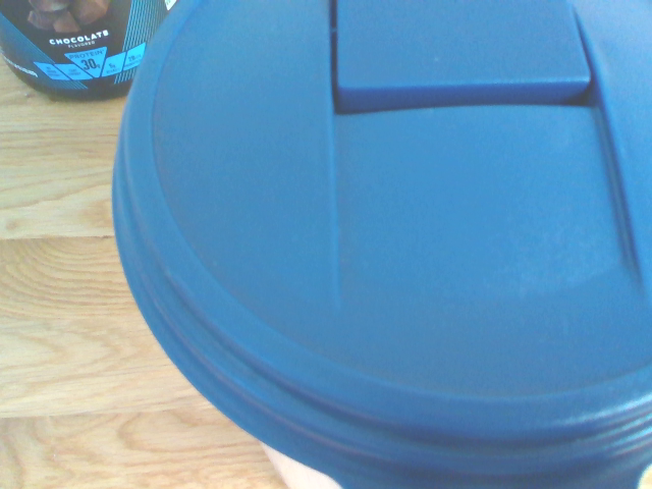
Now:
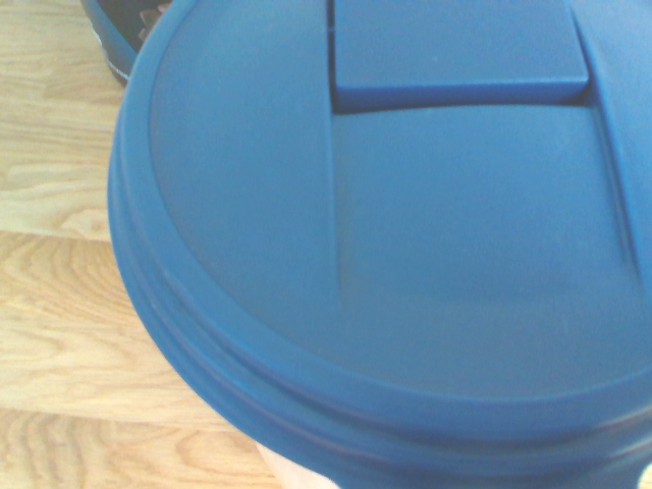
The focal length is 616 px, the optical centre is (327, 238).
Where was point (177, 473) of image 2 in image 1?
[122, 461]
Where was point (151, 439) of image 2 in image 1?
[90, 432]
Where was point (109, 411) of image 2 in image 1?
[43, 409]
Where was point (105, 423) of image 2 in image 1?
[40, 422]
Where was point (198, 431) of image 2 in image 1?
[140, 416]
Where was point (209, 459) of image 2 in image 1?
[155, 443]
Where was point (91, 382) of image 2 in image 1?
[21, 383]
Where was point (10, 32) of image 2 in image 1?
out of view
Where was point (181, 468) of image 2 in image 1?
[126, 456]
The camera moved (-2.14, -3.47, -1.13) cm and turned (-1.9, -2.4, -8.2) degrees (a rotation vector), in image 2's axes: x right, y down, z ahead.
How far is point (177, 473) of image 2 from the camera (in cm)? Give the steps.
Match in image 1: (122, 461)
Lens distortion: small
With the camera's turn undone = (122, 461) rotated by (1.9, 2.4, 8.2) degrees = (125, 407)
Disparity in y = 407 − 473 = -66 px
Pixels from centre = 407 − 238 = 169 px
Depth = (focal length × move down − pixels from centre × move ahead) / disparity = (616 × (-3.47) − 169 × (-1.13)) / (-66) = (-2137.52 − (-190.97)) / (-66) = -1946.55 / (-66) = 29.5 cm
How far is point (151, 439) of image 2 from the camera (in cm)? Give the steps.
Match in image 1: (90, 432)
Lens distortion: small
With the camera's turn undone = (90, 432) rotated by (1.9, 2.4, 8.2) degrees = (98, 374)
Disparity in y = 374 − 439 = -65 px
Pixels from centre = 374 − 238 = 136 px
Depth = (focal length × move down − pixels from centre × move ahead) / disparity = (616 × (-3.47) − 136 × (-1.13)) / (-65) = (-2137.52 − (-153.68)) / (-65) = -1983.84 / (-65) = 30.5 cm
